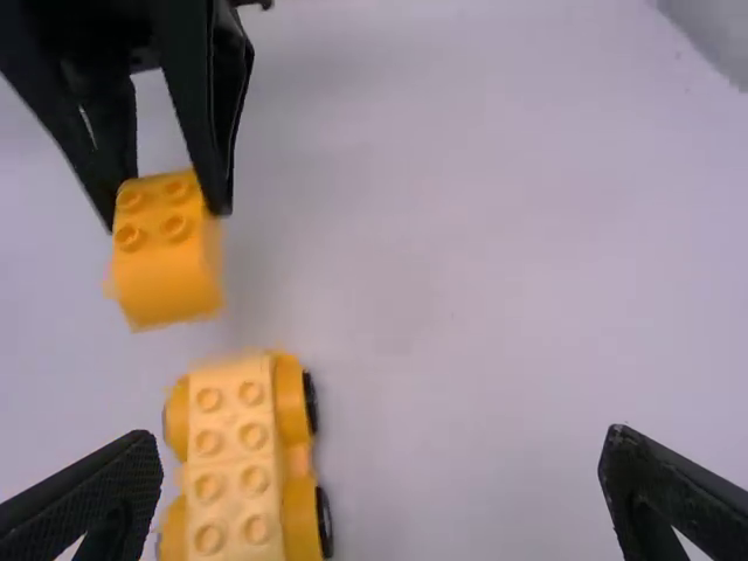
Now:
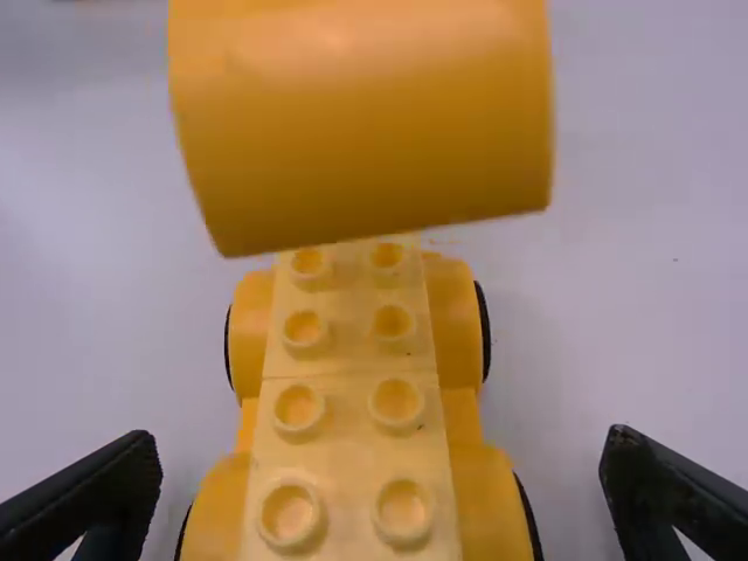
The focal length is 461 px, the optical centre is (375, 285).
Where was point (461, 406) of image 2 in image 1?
[295, 454]
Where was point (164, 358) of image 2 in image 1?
[125, 420]
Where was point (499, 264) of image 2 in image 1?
[340, 328]
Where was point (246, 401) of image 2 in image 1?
[181, 465]
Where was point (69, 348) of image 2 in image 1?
[57, 420]
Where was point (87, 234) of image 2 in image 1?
[44, 323]
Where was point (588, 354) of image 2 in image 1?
[388, 391]
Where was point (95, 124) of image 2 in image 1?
[20, 206]
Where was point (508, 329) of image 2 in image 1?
[343, 377]
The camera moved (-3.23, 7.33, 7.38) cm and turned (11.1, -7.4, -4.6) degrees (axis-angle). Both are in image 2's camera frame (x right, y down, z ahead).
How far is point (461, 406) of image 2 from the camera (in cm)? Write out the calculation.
Match in image 1: (295, 454)
Lens distortion: small
Corrected for the turn = (295, 454) rotated by (-11.1, 7.4, 4.6) degrees = (333, 555)
Parallax in y = 555 - 406 = 149 px
Pixels from centre = 555 - 285 = 270 px
Depth = (focal length × move down - pixels from centre × move ahead) / parallax = (461 × 7.33 - 270 × 7.38) / 149 = (3379.13 - 1992.6) / 149 = 1386.53 / 149 = 9.3 cm
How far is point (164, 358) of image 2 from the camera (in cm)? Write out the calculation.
Match in image 1: (125, 420)
Lens distortion: small
Corrected for the turn = (125, 420) rotated by (-11.1, 7.4, 4.6) degrees = (169, 493)
Parallax in y = 493 - 358 = 135 px
Pixels from centre = 493 - 285 = 208 px
Depth = (focal length × move down - pixels from centre × move ahead) / parallax = (461 × 7.33 - 208 × 7.38) / 135 = (3379.13 - 1535.04) / 135 = 1844.09 / 135 = 13.7 cm
